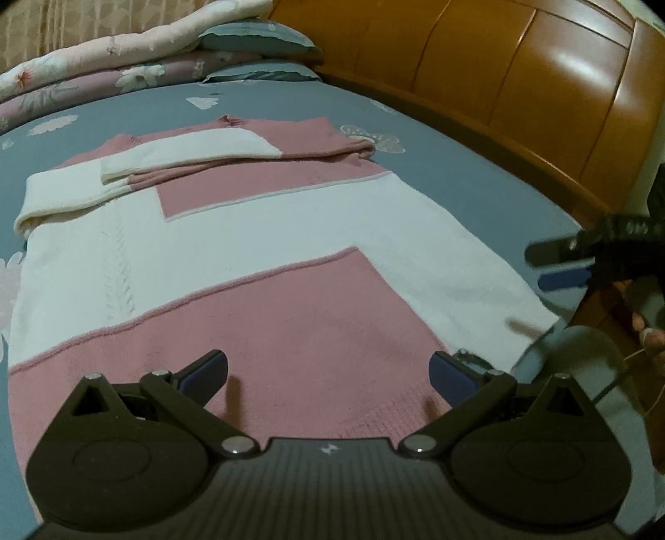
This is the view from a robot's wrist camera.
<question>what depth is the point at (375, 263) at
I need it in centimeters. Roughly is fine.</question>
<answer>around 25cm</answer>
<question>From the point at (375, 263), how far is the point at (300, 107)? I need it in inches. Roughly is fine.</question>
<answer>around 21in</answer>
